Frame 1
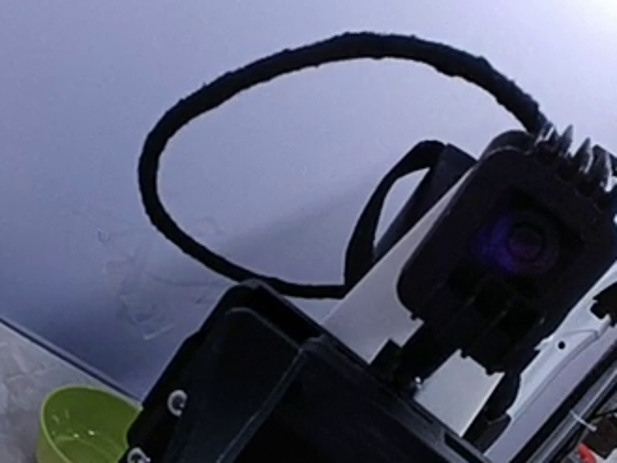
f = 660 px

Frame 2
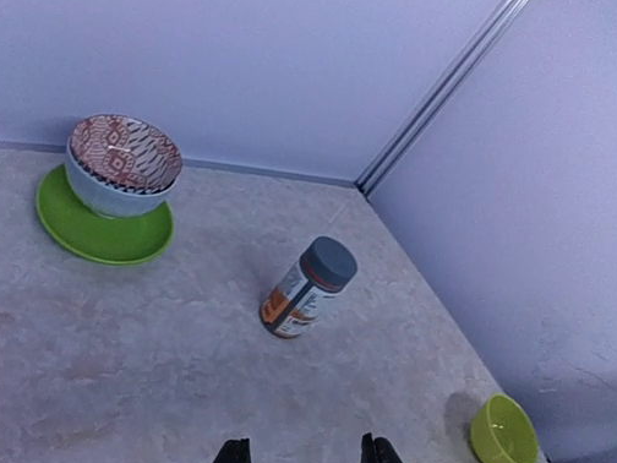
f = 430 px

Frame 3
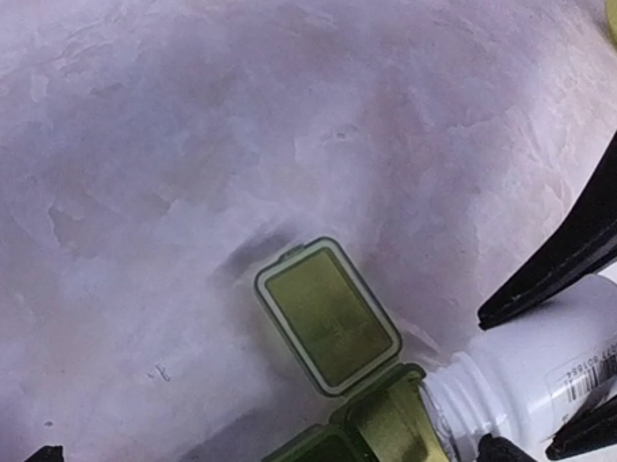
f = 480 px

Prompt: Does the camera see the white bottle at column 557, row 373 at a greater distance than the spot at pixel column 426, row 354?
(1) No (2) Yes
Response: 1

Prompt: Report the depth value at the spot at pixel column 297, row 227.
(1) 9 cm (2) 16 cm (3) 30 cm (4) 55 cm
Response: 2

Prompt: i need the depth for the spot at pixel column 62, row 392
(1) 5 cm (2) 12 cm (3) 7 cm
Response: 2

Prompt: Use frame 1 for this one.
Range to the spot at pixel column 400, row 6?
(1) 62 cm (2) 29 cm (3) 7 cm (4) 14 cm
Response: 1

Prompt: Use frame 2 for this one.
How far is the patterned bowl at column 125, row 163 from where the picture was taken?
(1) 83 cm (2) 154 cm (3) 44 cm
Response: 3

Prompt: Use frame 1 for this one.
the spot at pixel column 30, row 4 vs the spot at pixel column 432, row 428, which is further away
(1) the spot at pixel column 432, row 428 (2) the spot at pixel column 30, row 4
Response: 2

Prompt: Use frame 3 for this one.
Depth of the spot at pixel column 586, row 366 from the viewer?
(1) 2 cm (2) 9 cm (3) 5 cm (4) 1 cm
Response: 2

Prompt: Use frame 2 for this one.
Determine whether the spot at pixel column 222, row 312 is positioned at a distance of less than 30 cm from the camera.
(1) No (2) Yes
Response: 1

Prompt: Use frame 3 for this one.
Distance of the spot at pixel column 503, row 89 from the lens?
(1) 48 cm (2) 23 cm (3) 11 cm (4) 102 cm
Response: 2

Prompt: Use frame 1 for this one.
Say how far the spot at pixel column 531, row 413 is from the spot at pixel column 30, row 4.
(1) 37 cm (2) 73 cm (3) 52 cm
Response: 2

